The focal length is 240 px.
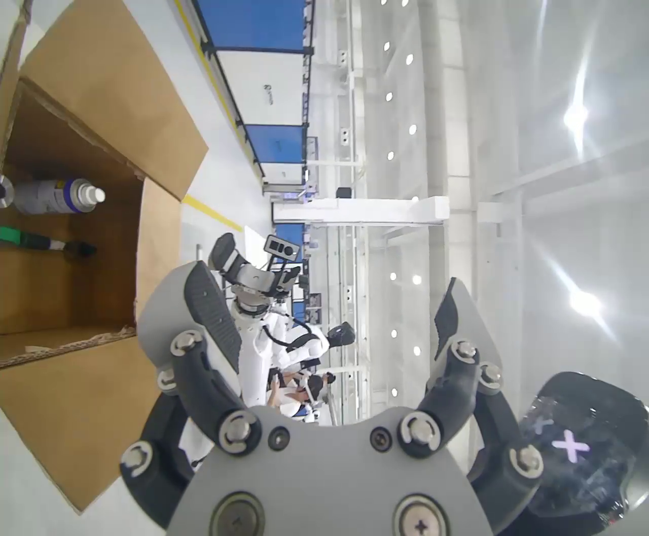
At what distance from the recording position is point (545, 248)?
391.5cm

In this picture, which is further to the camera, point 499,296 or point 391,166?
point 391,166

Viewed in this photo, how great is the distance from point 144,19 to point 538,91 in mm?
5185

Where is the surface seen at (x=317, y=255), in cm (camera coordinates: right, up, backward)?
(-45.2, 40.4, -755.6)

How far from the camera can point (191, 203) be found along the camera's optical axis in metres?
2.293

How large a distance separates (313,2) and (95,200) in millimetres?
2782

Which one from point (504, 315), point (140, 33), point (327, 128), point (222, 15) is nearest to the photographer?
point (140, 33)

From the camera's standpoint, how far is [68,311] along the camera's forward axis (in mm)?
369

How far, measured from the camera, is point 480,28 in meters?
4.196

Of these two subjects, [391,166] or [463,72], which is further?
[391,166]

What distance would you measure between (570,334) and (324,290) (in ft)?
18.383

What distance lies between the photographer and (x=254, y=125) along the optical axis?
12.296 ft

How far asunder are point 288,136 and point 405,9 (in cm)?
433.0

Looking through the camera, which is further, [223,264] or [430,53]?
[430,53]

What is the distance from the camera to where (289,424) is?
0.193 feet

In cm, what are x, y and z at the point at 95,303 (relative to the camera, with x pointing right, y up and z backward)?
(-41.0, -6.1, -39.8)

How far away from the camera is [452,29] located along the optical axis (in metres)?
4.547

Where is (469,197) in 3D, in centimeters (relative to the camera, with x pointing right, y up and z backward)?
(288.9, 147.8, -503.7)

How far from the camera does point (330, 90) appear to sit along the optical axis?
18.889 feet

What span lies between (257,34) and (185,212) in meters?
1.879

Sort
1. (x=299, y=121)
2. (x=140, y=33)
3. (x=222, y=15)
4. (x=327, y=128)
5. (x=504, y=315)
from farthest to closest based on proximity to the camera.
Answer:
1. (x=327, y=128)
2. (x=504, y=315)
3. (x=299, y=121)
4. (x=222, y=15)
5. (x=140, y=33)

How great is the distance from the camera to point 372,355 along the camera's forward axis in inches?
271.78

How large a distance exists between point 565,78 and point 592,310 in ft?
11.325
